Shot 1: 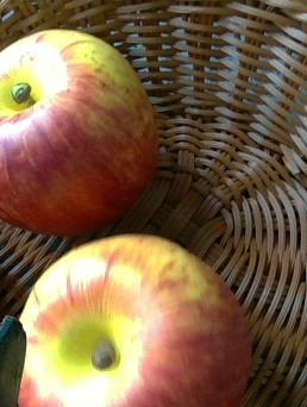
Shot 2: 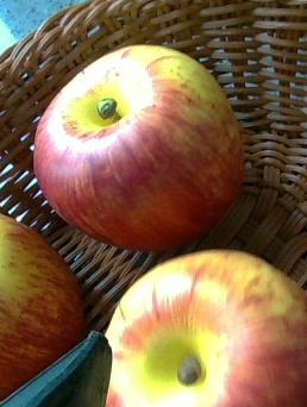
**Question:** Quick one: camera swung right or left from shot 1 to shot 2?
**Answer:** left

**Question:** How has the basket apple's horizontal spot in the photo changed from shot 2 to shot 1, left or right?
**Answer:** left

